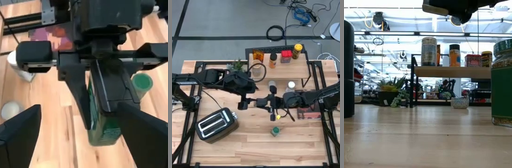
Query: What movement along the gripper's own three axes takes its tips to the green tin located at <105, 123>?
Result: Right: 2.1 cm, down: 1.5 cm, forward: 0.6 cm.
